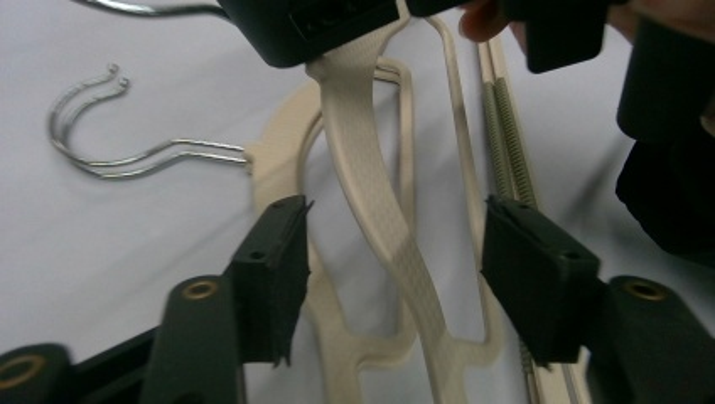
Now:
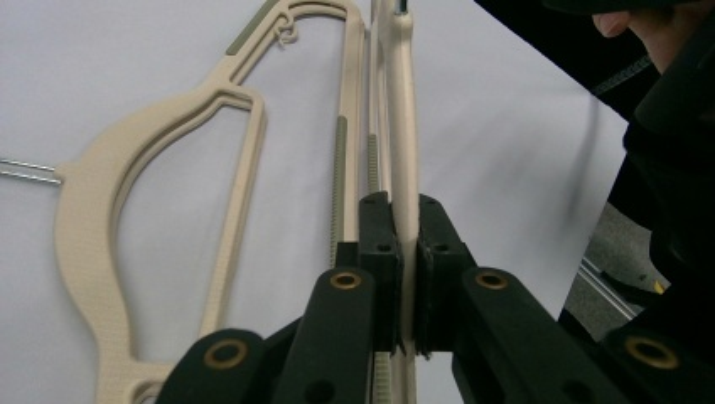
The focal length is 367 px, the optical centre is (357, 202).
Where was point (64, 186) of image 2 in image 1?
[254, 163]
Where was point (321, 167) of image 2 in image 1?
[479, 136]
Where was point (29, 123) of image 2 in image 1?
[212, 106]
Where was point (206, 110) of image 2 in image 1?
hidden
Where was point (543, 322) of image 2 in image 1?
on the gripper
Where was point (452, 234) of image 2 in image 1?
on the gripper
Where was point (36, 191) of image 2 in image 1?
[231, 170]
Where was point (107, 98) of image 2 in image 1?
[270, 77]
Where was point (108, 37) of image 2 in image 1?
hidden
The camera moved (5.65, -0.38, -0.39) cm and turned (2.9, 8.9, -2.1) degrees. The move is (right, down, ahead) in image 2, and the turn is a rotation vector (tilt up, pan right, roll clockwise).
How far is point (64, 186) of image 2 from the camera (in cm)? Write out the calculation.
Same point in image 1: (254, 163)
Lens distortion: small
With the camera's turn undone = (254, 163) rotated by (-2.9, -8.9, 2.1) degrees = (191, 175)
Shift in x = 191 - 64 = 127 px
Pixels from centre = 191 - 357 = -166 px
Depth = (focal length * move right - pixels from centre * move ahead) / shift = (367 * 5.65 - (-166) * (-0.39)) / 127 = (2073.55 - 64.74) / 127 = 2008.81 / 127 = 15.8 cm
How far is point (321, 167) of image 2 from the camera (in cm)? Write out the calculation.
Same point in image 1: (479, 136)
Lens distortion: small
With the camera's turn undone = (479, 136) rotated by (-2.9, -8.9, 2.1) degrees = (420, 160)
Shift in x = 420 - 321 = 99 px
Pixels from centre = 420 - 357 = 63 px
Depth = (focal length * move right - pixels from centre * move ahead) / shift = (367 * 5.65 - 63 * (-0.39)) / 99 = (2073.55 - (-24.57)) / 99 = 2098.12 / 99 = 21.2 cm
